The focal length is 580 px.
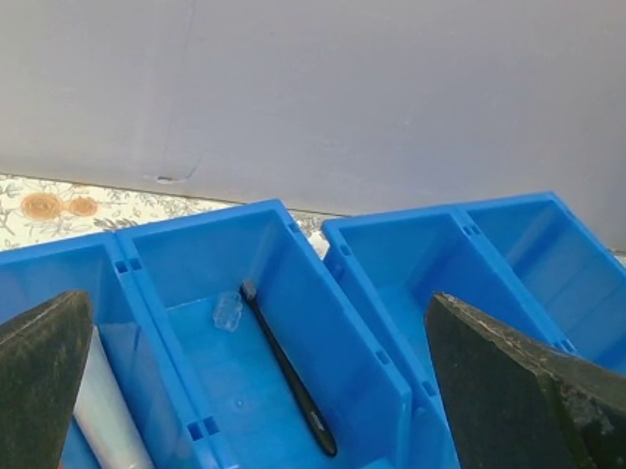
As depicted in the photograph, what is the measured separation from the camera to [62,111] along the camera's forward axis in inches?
22.17

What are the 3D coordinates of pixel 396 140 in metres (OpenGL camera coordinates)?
(0.093, 0.106, -0.663)

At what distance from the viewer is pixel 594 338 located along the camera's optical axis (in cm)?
63.0

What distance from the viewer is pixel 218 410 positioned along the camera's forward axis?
0.474 m

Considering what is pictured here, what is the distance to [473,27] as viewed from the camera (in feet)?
1.897

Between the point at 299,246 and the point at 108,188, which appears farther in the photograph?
the point at 108,188

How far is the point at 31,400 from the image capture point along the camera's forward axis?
108 millimetres

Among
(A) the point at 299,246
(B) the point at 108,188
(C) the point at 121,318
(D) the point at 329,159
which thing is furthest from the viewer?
(D) the point at 329,159

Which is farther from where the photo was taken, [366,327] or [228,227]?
[228,227]

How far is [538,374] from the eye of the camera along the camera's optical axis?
9.4 cm

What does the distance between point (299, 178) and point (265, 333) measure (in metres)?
0.214

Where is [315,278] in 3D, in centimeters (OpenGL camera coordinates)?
(0.1, -3.6, -47.5)

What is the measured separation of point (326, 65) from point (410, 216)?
6.81 inches

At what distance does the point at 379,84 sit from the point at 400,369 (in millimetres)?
308

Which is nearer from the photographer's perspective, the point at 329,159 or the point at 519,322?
the point at 519,322

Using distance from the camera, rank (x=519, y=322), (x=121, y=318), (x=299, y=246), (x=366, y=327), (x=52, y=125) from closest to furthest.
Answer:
(x=121, y=318), (x=366, y=327), (x=299, y=246), (x=519, y=322), (x=52, y=125)

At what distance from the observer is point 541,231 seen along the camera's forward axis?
66.9cm

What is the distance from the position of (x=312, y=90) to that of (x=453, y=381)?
50.0 centimetres

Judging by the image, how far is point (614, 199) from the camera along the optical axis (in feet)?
2.607

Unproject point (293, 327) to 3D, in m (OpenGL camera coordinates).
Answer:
(-0.018, -0.082, -0.512)

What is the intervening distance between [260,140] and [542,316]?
33.1cm

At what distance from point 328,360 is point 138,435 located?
0.527 feet

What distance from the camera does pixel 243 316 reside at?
1.793ft
